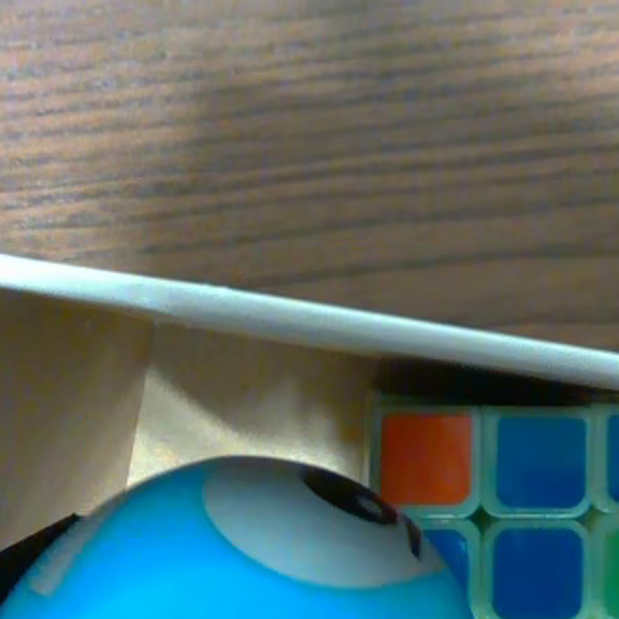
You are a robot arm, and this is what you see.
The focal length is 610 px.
Q: Current distance from fingertips to the blue ball in cm?
A: 3.6
